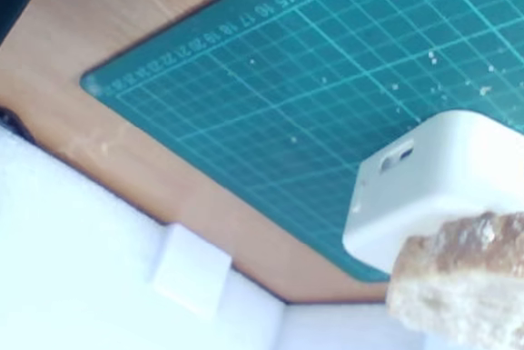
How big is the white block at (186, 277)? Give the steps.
Real size ≈ 6.5 cm
Endpoints: (174, 300), (207, 242)
Size in the image = √((207 - 174)² + (300 - 242)²) = 67 px
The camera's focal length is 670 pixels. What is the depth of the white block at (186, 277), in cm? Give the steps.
Distance = focal length · real size / size in the image = 670 · 6.5 / 67 = 65.0 cm
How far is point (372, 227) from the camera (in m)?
0.40
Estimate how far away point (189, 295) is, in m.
0.66
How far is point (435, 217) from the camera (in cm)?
36.0
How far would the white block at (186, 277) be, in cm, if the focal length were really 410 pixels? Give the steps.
Distance = focal length · real size / size in the image = 410 · 6.5 / 67 = 39.8 cm
